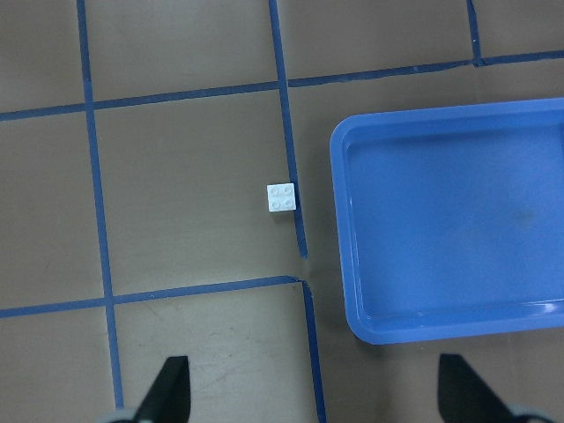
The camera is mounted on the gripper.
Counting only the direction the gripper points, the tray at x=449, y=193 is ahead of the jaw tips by 349 mm.
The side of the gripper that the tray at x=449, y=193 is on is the right.
